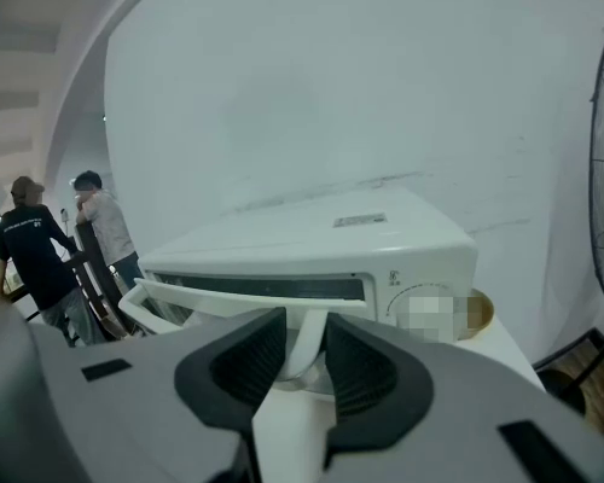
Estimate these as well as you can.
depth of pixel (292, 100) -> 12.5 in
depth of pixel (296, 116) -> 13.0 in
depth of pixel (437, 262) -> 3.9 in
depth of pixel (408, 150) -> 11.9 in
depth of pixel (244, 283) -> 6.6 in
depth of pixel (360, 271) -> 4.8 in
